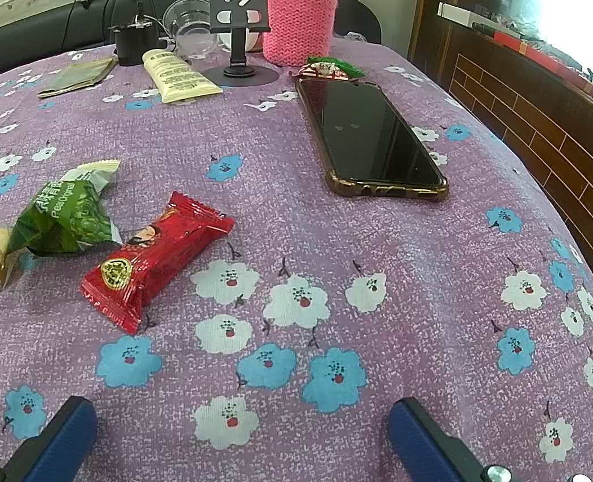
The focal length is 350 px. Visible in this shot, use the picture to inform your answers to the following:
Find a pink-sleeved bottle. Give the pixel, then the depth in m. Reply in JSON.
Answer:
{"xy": [302, 13], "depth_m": 0.306}

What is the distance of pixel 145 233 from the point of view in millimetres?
134

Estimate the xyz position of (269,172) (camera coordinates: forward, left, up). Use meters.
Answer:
(0.197, 0.015, 0.039)

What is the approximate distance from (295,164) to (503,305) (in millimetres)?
138

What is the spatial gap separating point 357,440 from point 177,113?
0.840ft

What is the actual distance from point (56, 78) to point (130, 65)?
0.334 feet

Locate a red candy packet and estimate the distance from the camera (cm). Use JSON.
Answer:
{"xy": [155, 261], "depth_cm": 12.3}

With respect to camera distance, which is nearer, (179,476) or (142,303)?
(179,476)

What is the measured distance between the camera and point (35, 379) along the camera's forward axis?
9.6 cm

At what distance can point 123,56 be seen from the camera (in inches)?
14.37

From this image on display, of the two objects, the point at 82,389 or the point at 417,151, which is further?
the point at 417,151

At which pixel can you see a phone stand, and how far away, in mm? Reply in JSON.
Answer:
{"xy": [240, 19], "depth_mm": 292}

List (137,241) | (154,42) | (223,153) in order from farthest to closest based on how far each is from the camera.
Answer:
(154,42) → (223,153) → (137,241)

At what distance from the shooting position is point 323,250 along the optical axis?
0.515 ft

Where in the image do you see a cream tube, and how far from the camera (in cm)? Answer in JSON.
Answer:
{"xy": [178, 75], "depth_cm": 28.2}

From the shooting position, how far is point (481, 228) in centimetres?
17.9

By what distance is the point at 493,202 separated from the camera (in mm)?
198

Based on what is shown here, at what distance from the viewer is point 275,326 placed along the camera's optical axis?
0.415ft

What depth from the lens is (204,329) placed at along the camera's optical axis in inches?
4.82

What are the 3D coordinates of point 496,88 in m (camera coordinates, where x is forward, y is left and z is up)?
(0.810, -0.586, 0.457)

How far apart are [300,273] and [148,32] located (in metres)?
0.399
